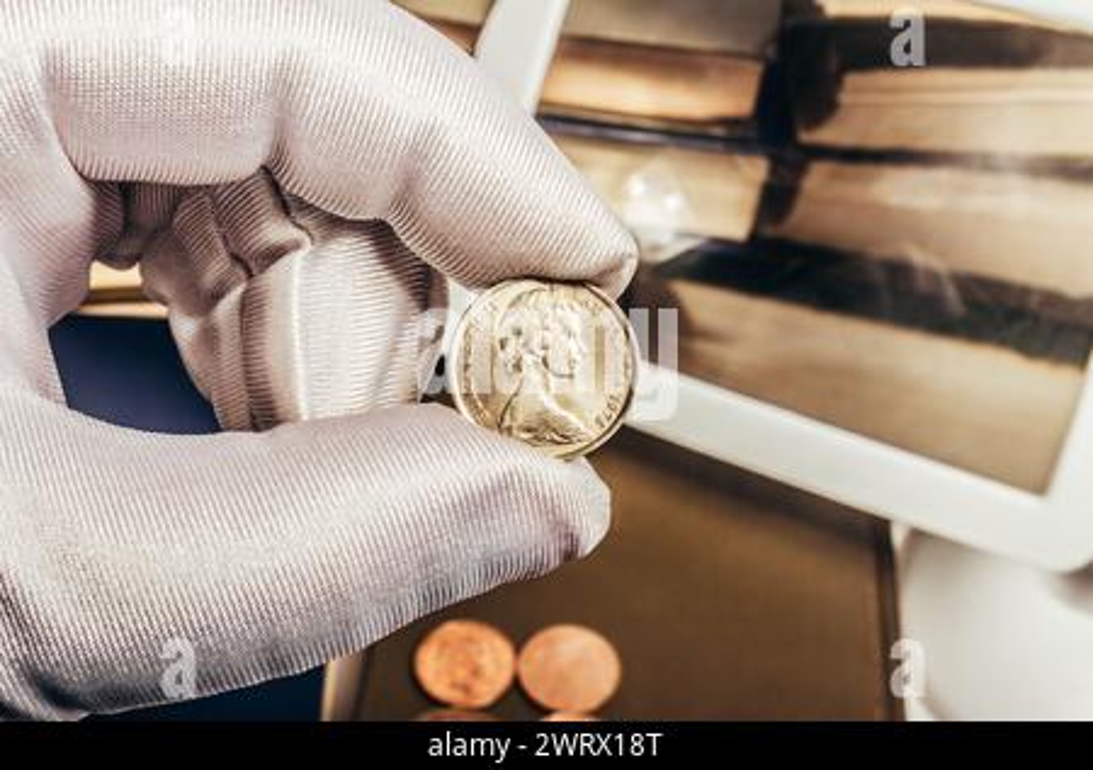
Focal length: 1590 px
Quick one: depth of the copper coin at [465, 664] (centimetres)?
29.9 centimetres

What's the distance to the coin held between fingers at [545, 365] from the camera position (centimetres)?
20.7 centimetres

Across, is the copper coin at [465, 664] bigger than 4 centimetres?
no

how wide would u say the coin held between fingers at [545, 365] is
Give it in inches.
1.0 inches

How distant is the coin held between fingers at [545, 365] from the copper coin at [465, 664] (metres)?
0.109 metres

